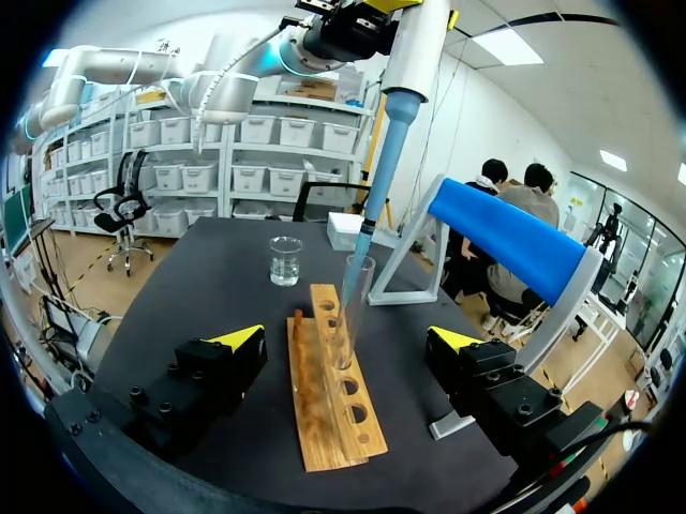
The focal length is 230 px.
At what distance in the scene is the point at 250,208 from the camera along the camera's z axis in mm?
1967

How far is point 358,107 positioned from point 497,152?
94.79 inches

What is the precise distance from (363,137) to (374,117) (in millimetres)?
314

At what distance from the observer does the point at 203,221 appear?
63.2 centimetres

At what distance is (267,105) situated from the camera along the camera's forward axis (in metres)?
1.775

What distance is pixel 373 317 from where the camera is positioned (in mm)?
407

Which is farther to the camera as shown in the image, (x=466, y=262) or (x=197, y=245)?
(x=466, y=262)

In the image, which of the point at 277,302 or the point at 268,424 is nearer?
the point at 268,424

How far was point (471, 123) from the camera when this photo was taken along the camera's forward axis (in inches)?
91.89

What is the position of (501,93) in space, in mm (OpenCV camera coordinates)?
(2276, -2330, 2155)

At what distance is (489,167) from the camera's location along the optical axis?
4.536 feet

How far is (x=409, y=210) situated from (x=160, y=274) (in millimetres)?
2684

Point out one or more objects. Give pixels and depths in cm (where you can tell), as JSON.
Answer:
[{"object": "clear test tube", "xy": [355, 300]}, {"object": "pipette", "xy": [413, 63], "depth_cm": 9.0}, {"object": "rack", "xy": [332, 376], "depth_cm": 19.8}, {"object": "beaker", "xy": [285, 259]}]

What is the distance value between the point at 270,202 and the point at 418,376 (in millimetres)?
2064

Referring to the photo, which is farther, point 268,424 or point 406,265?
point 406,265

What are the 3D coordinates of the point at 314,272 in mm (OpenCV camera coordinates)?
(-75, 50, 510)

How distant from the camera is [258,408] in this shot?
211 mm

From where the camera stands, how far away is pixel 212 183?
1.670 m
